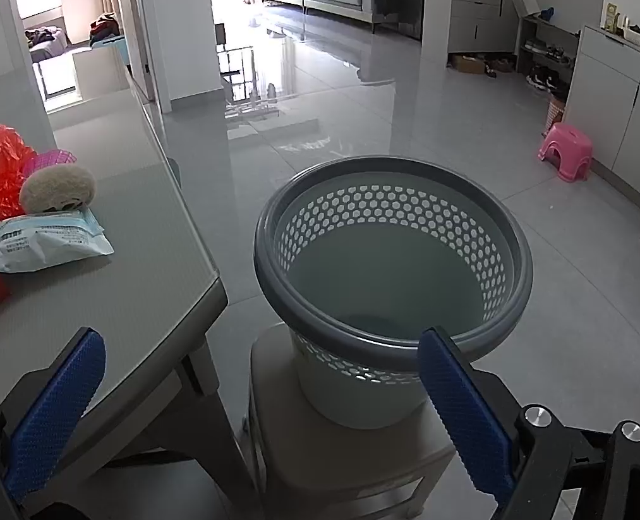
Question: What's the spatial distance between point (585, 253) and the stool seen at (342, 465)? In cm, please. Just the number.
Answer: 153

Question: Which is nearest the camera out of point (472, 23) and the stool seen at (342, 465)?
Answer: stool seen at (342, 465)

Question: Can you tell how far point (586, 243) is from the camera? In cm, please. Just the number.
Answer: 147

